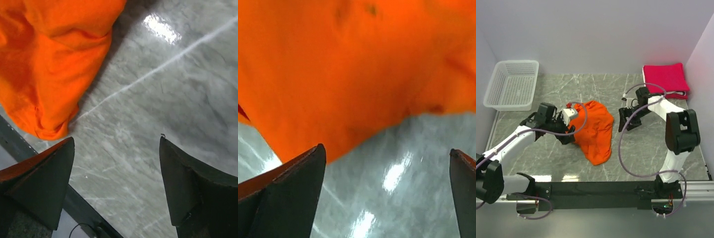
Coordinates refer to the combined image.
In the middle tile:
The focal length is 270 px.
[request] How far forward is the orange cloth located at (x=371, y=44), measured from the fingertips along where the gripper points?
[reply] Approximately 9.3 centimetres.
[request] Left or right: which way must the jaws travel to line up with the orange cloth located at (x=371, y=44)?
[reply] Should be left.
